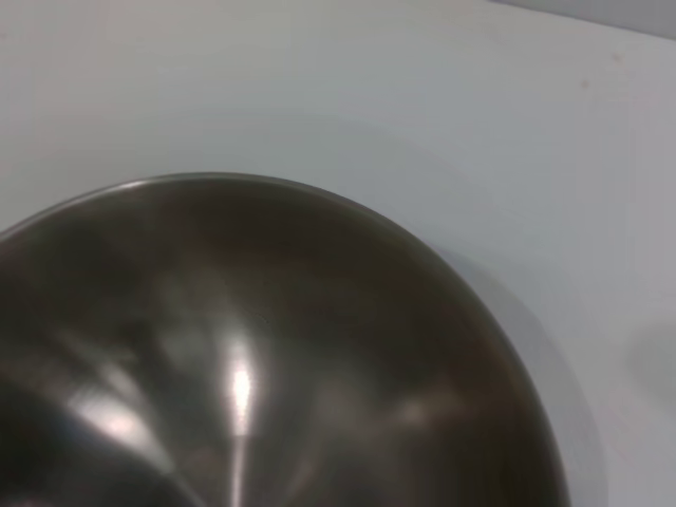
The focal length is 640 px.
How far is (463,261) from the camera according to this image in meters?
0.275

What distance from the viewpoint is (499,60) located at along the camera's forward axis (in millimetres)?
331

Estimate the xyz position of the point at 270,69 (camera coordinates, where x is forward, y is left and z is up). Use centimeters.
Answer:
(33.6, 3.9, 9.7)

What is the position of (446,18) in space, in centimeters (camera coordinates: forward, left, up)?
(34.8, -5.5, 12.8)

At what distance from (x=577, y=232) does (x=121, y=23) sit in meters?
0.262

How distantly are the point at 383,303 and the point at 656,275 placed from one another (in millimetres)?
119

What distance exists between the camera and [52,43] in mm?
347

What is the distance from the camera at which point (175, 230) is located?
245mm

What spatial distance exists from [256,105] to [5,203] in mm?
126

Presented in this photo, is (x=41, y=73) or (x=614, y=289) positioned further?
(x=41, y=73)

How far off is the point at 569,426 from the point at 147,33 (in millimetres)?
286

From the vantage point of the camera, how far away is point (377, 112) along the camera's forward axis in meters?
0.320

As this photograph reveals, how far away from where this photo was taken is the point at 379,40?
34.4 centimetres

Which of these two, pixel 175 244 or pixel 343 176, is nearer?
pixel 175 244

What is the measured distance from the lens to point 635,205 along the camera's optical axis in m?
0.287

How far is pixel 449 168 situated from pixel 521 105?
0.052m

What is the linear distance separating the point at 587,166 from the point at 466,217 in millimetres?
63

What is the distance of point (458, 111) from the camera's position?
0.316m

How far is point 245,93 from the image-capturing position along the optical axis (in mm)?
328

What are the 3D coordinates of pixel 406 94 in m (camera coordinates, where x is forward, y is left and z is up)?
(0.324, -0.031, 0.081)
